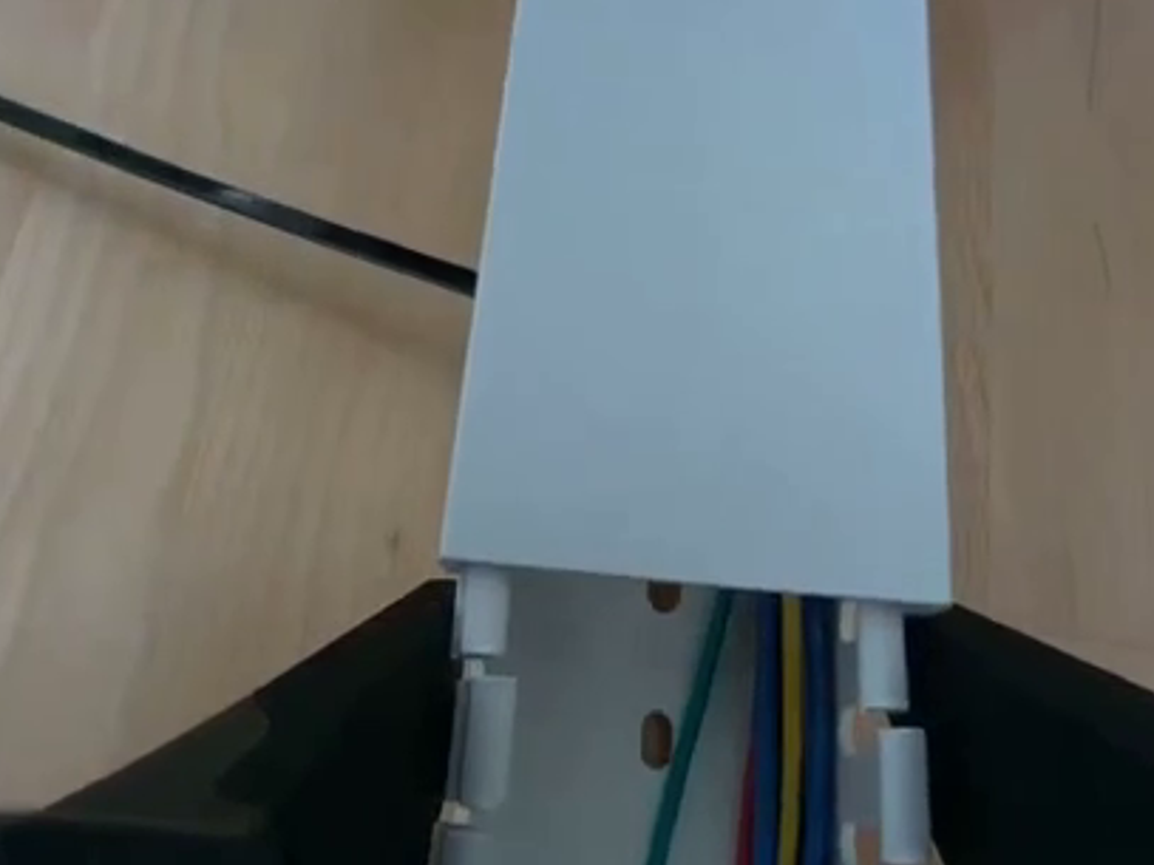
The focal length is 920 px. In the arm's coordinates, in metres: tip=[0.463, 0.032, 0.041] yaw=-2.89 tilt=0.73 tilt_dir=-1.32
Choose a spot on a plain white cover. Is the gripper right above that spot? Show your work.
Plain white cover: at (701, 253)
Where the gripper would land: (676, 620)
Error right in the picture ≈ 0.001 m
Error up in the picture ≈ 0.032 m
Picture right, in the arm's axes = (cos(yaw), sin(yaw)) = (cos(-2.89), sin(-2.89)) = (-0.969, -0.249)
Picture up, in the arm's axes = (-sin(yaw), cos(yaw)) = (0.249, -0.969)
Move = error right · picture right + error up · picture up = 0.001 · (-0.969, -0.249) + 0.032 · (0.249, -0.969) = (0.007, -0.031) m
Target = tip + move = (0.463, 0.032) + (0.007, -0.031) = (0.470, 0.001) m
Distance to move = √(0.007² + (-0.031)²) = 0.032 m
Lined up (within 0.02 m)? 0.032 ≥ 0.02, so no
